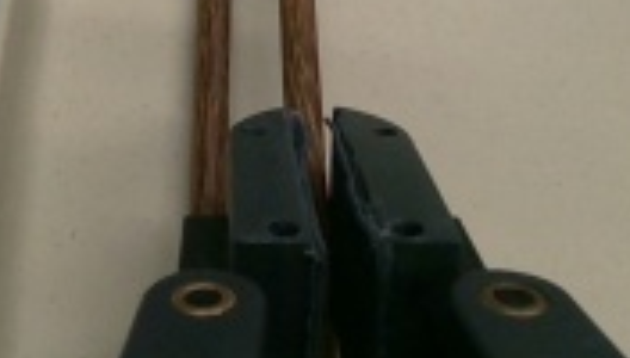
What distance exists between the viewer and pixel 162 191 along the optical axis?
0.120m

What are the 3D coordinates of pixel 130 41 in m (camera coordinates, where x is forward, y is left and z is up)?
(0.133, 0.033, 0.024)

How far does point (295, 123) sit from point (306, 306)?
0.031 meters

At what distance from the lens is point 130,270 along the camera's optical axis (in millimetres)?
111

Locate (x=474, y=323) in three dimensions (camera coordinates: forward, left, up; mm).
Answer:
(71, -14, -13)

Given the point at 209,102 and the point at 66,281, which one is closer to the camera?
the point at 66,281

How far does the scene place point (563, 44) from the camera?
0.576ft

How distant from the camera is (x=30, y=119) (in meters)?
0.116

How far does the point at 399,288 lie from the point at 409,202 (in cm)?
1.0

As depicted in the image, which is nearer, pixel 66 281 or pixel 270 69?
pixel 66 281

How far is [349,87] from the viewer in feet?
0.477

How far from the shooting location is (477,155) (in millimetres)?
148

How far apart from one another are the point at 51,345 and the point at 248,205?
3.8 centimetres

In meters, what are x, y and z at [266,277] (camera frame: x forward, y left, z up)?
(0.079, 0.005, -0.010)

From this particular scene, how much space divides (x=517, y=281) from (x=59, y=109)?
0.077 m

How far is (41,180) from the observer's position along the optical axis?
4.45 inches

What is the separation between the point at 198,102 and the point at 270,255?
58 mm

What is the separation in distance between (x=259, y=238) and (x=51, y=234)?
0.045 m

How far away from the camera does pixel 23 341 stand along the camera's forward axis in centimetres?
10.0

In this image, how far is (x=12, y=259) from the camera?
0.105 m
